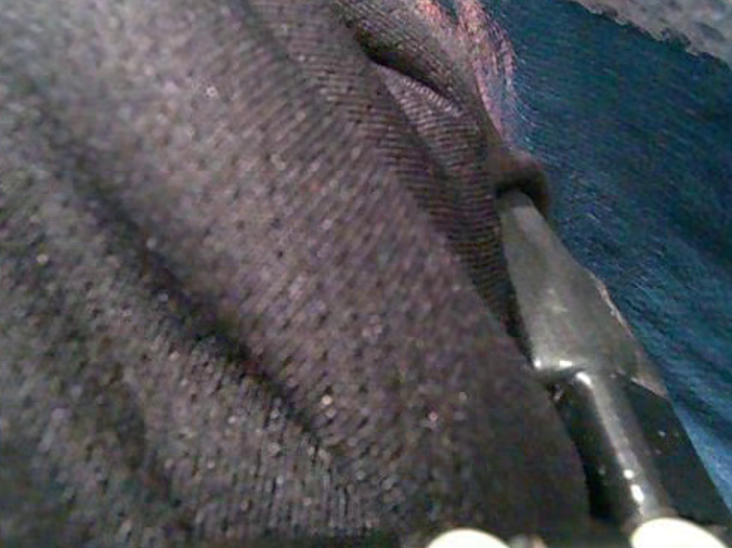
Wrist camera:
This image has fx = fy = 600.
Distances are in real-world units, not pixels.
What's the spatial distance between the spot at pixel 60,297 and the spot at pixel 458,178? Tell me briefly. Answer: Just about 0.043 m.
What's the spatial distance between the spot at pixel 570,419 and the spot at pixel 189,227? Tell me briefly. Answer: Just about 0.042 m.
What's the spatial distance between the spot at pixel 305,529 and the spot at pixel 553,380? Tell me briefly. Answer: Just about 0.029 m.
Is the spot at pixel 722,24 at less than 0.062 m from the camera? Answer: no
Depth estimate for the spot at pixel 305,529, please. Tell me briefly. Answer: Roughly 0.057 m.
